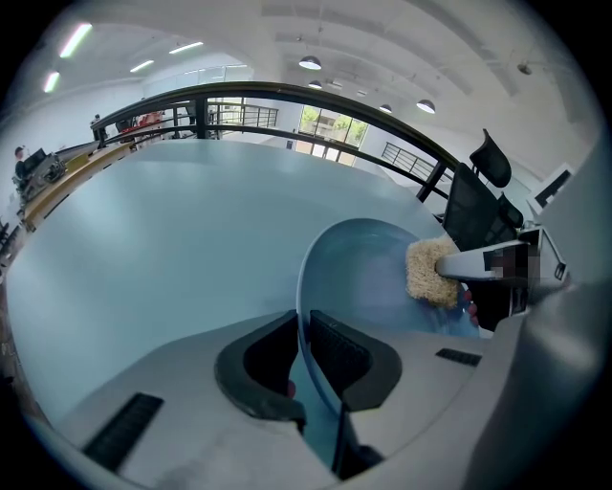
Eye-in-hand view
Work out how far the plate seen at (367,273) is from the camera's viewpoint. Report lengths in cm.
15.6 cm

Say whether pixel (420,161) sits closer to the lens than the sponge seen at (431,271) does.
no

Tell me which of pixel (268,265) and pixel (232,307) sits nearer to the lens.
pixel (232,307)

